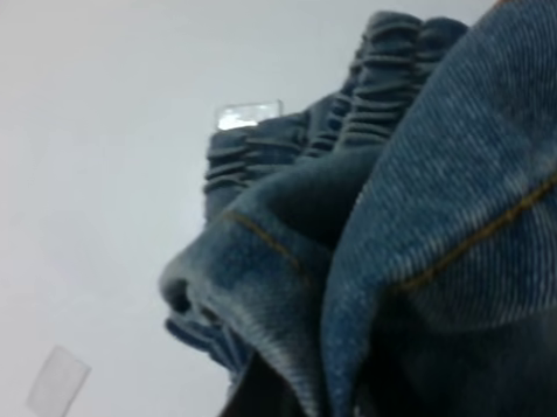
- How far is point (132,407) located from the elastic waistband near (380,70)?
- 16.1 centimetres
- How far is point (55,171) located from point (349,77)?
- 15.1 centimetres
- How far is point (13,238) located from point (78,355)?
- 6.5 centimetres
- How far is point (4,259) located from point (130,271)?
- 6.7 centimetres
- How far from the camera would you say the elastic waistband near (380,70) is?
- 23.0 centimetres
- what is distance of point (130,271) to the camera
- 29.6 centimetres
